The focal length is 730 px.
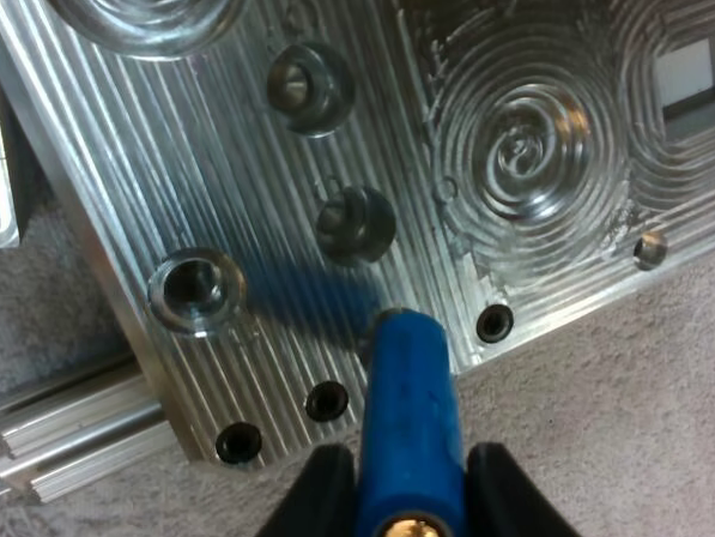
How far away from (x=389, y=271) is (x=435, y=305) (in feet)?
0.049

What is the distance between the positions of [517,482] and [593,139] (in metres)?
0.108

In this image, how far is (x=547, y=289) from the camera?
0.183 m

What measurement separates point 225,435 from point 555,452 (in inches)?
6.14

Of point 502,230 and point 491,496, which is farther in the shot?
point 502,230

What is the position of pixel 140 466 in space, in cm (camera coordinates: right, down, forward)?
(-6.5, 6.0, 22.1)

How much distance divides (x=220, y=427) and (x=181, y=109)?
69 mm

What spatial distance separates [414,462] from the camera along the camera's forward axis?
9.9 centimetres

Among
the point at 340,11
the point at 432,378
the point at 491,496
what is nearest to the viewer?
the point at 491,496

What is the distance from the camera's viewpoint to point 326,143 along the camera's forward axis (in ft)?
0.506

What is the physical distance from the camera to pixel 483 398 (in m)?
0.257

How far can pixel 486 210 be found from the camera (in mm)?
172

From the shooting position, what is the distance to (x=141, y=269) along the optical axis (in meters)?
0.148

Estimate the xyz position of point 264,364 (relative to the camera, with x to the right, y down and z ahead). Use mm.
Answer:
(-21, 21, 162)

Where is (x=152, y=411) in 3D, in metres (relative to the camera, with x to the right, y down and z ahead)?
(-0.054, 0.038, 0.194)

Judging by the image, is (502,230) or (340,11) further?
(502,230)

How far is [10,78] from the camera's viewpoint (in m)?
0.133

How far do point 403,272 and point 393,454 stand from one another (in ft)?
0.234

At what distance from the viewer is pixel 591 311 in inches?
7.48

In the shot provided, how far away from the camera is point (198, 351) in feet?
0.513

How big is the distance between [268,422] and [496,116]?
8.7 cm

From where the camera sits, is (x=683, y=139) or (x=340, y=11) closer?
(x=340, y=11)

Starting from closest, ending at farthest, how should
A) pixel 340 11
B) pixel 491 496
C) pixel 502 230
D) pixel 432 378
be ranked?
pixel 491 496
pixel 432 378
pixel 340 11
pixel 502 230
